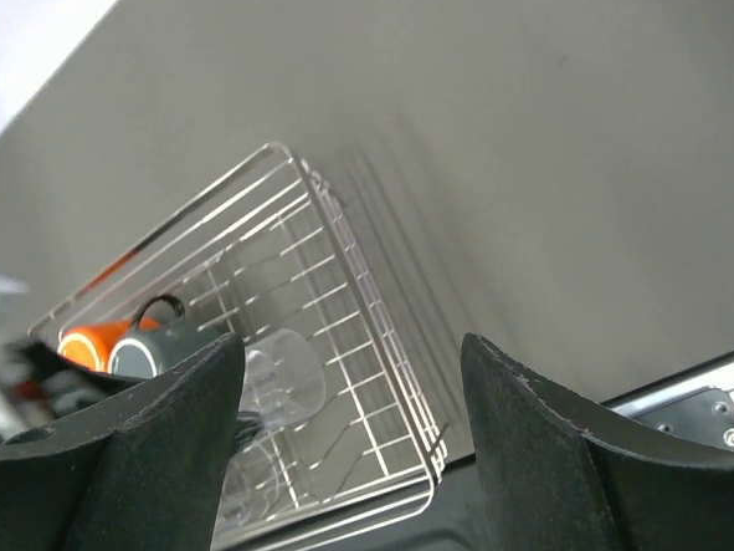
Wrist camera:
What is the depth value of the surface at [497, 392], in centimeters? 10.9
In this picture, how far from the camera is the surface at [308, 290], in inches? 20.1
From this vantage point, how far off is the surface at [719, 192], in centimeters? 35.9
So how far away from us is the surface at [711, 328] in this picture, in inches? 14.1
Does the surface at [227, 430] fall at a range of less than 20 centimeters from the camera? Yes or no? yes
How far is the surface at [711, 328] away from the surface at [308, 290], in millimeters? 352
